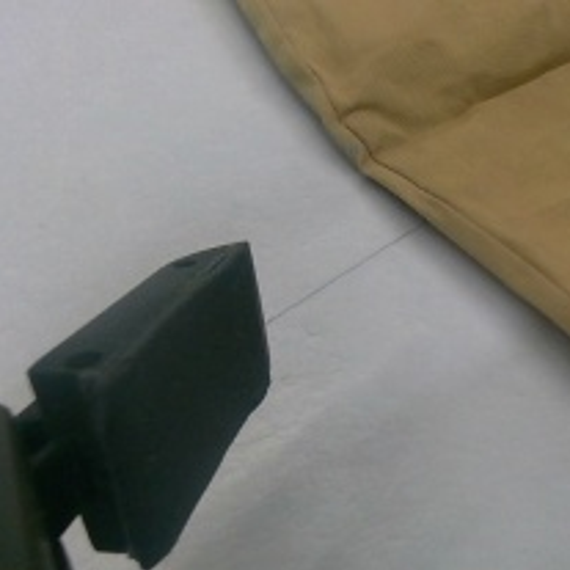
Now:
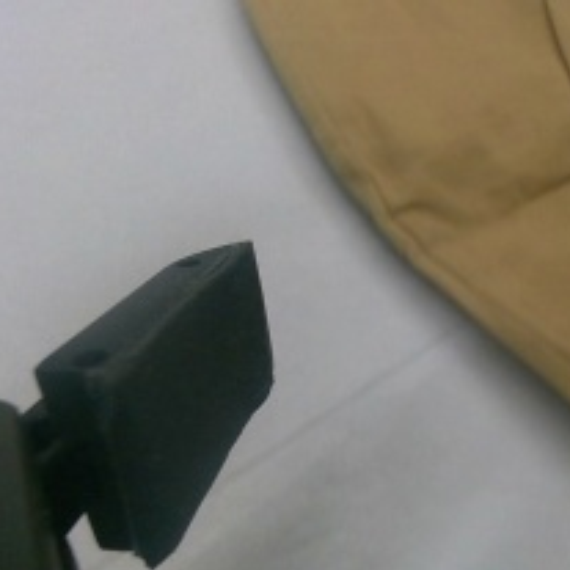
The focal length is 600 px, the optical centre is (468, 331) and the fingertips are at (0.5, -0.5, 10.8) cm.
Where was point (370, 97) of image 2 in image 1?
out of view
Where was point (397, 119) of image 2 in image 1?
[344, 17]
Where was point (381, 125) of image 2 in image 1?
[328, 21]
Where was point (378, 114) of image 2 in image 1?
[325, 10]
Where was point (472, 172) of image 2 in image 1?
[423, 69]
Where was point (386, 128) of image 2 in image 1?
[333, 23]
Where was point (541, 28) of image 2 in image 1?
out of view
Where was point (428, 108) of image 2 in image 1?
[376, 6]
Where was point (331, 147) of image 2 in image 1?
[277, 46]
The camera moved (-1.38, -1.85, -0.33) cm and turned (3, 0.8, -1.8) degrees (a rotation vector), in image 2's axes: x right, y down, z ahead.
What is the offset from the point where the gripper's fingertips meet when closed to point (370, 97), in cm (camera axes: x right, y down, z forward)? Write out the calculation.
Same point in image 1: out of view, so can't triangulate
Depth ~ 17.9 cm
Right of the camera = (x - centre x) * depth / focal length = (370 - 468) * 17.9 / 600 = -2.9 cm
Down from the camera = (y - centre y) * depth / focal length = (97 - 331) * 17.9 / 600 = -7.0 cm
From the fingertips = (right, down, depth) - fingertips = (-2.9, -7.0, 17.9) - (0.5, -0.5, 10.8) = (-3.4, -6.5, 7.1) cm
Between the fingers? no
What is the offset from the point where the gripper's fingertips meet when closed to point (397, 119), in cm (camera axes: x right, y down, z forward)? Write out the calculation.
Same point in image 1: (344, 17)
Lens distortion: small
With the camera's turn undone = (344, 17) rotated by (-3, -0.8, 1.8) degrees = (348, 51)
Disparity in y = 51 - 119 = -68 px
Pixels from centre = 51 - 331 = -280 px
Depth = (focal length * move down - pixels from centre * move ahead) / disparity = (600 * (-1.85) - (-280) * (-0.33)) / (-68) = (-1110 - 92.4) / (-68) = -1202.4 / (-68) = 17.7 cm
Right of the camera = (x - centre x) * depth / focal length = (397 - 468) * 17.7 / 600 = -2.1 cm
Down from the camera = (y - centre y) * depth / focal length = (119 - 331) * 17.7 / 600 = -6.3 cm
From the fingertips = (right, down, depth) - fingertips = (-2.1, -6.3, 17.7) - (0.5, -0.5, 10.8) = (-2.6, -5.8, 6.9) cm
Between the fingers? no
